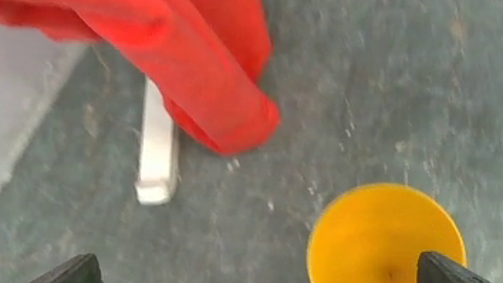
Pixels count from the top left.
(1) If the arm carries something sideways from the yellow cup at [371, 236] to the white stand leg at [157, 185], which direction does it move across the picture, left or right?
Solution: left
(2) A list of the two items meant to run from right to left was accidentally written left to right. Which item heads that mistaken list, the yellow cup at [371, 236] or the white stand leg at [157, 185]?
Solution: the white stand leg
